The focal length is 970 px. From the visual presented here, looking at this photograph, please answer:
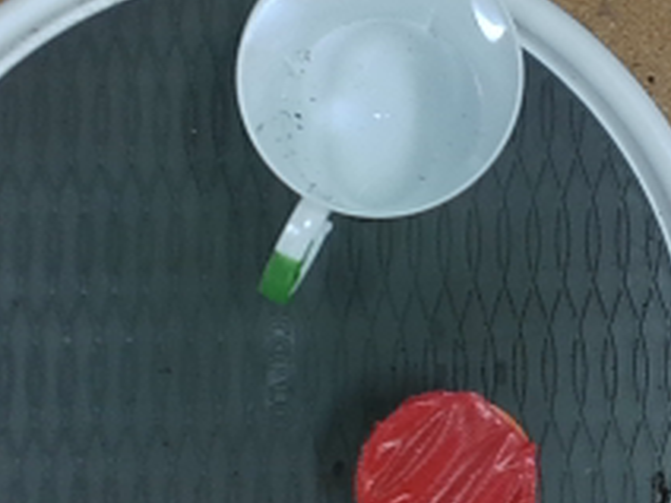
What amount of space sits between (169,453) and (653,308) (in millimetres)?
167

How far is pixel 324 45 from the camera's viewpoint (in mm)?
312

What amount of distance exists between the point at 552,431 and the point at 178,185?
14.9cm

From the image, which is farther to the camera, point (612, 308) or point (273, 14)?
point (612, 308)

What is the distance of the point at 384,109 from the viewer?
0.316m

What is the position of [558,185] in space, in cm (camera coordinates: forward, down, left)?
(32.3, -2.2, -7.5)

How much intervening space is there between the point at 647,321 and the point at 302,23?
0.149 meters

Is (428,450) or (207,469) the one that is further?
(207,469)

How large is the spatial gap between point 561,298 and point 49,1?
19.5cm

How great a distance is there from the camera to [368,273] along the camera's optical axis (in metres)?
0.324

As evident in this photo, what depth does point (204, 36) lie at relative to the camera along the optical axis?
0.330m

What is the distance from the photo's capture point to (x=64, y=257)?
32.8 centimetres

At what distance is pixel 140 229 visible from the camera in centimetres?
32.8

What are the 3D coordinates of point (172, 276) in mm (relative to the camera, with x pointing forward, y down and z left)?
(327, 8, 54)

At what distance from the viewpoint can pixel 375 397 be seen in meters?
0.322

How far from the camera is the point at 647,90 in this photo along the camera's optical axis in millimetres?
498

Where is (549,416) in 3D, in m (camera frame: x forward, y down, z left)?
(0.319, 0.055, -0.071)

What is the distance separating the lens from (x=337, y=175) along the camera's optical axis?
0.314 meters

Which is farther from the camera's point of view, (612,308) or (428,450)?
(612,308)

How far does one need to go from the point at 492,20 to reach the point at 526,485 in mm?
130

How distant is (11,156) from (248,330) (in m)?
0.098
